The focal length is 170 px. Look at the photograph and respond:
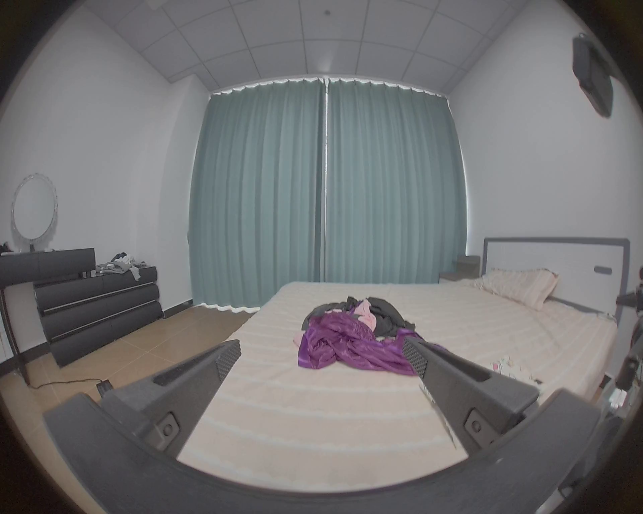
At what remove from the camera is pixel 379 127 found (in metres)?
1.63

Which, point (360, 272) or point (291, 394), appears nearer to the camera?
point (291, 394)

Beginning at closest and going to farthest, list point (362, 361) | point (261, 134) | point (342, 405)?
point (342, 405)
point (362, 361)
point (261, 134)

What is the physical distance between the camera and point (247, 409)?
0.893ft

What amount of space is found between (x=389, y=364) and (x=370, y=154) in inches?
74.69

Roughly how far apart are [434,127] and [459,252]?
157.4 centimetres

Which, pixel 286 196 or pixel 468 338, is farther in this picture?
pixel 286 196

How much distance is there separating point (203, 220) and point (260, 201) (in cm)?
73.4

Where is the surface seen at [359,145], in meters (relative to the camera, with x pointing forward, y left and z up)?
(1.643, -0.411, 1.192)

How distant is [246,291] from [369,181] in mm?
1766

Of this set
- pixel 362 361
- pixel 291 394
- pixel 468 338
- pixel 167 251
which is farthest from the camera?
pixel 167 251

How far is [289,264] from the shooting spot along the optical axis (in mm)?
1758

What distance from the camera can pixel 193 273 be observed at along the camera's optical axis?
1775 millimetres

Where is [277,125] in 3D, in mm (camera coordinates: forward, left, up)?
(1636, 481, 1474)

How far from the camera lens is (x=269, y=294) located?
1799 mm

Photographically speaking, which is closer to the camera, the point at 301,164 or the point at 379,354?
the point at 379,354

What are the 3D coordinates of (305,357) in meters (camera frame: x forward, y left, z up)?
(0.447, 0.042, -0.283)

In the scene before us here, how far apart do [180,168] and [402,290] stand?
2522 millimetres

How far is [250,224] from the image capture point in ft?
5.72

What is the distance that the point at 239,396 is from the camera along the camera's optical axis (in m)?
0.30

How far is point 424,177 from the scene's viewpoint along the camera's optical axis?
1649mm

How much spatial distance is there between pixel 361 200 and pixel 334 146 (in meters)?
0.66

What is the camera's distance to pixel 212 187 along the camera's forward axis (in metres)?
1.72
